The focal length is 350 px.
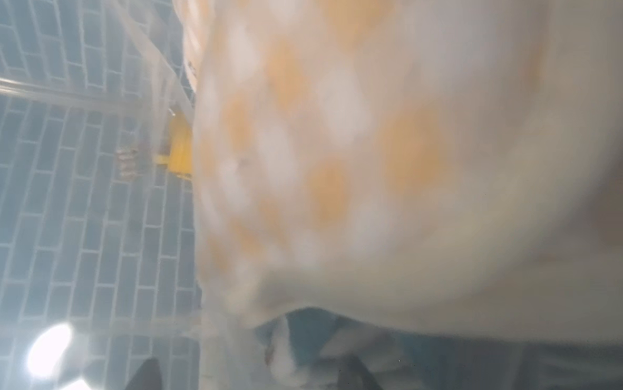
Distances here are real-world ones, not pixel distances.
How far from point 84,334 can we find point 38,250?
17.8 cm

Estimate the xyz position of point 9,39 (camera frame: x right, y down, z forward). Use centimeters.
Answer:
(-58.5, -28.1, 56.7)

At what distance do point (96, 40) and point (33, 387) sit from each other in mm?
606

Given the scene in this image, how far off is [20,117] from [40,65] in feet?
0.39

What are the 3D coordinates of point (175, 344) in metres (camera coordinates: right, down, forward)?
(-0.281, 0.285, 0.706)

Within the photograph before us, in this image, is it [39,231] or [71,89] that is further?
[71,89]

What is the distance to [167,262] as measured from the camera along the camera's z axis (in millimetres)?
741

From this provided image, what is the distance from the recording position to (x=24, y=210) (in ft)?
2.03

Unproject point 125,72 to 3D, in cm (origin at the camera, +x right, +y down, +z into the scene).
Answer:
(-40.7, -25.0, 69.9)

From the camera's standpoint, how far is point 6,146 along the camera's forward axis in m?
0.63

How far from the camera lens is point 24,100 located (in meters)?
0.67

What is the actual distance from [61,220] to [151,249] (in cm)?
19.1

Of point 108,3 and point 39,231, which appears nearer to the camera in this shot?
point 108,3

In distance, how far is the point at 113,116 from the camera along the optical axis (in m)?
0.76

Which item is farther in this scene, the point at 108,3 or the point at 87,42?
the point at 87,42

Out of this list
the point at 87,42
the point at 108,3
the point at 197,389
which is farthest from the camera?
the point at 197,389

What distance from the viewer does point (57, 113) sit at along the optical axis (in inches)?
27.47

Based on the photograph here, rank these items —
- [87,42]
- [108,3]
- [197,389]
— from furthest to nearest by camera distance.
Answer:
[197,389] → [87,42] → [108,3]

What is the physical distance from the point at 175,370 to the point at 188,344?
4.9 centimetres

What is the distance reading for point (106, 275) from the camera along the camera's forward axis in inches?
26.37

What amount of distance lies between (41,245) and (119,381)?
29.0 cm

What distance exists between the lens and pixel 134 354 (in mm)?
661

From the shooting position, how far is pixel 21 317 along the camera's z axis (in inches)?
22.62
